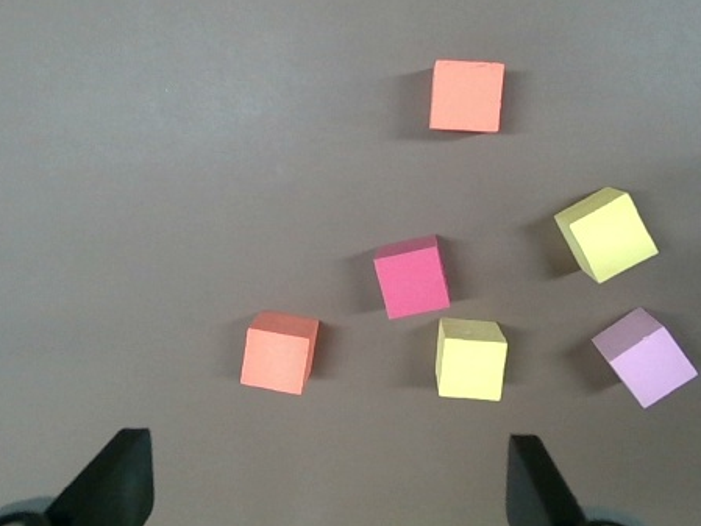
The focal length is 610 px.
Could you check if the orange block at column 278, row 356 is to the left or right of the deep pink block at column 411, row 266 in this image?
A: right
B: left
B
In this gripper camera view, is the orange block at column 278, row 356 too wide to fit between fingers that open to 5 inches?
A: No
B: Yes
A
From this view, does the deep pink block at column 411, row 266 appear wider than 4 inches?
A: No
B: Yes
A
